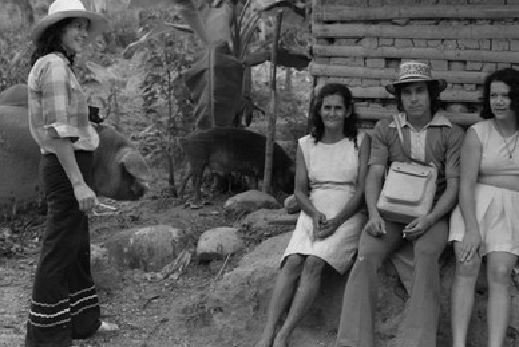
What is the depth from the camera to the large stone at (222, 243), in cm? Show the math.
Edges: (195, 248), (243, 240)
True span parallel to the image plane ≈ 35.8 cm
Span in the image = √((243 - 195)² + (248 - 240)²) = 49 px
Focal length ≈ 1030 px
Distance from the camera = focal length × true span / span in the image = 1030 × 35.8 / 49 = 752.5 cm
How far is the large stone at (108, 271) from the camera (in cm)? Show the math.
Edges: (95, 243), (112, 293)
True span parallel to the image plane ≈ 37.7 cm
Span in the image = √((112 - 95)² + (293 - 243)²) = 53 px
Distance from the camera = focal length × true span / span in the image = 1030 × 37.7 / 53 = 732.7 cm
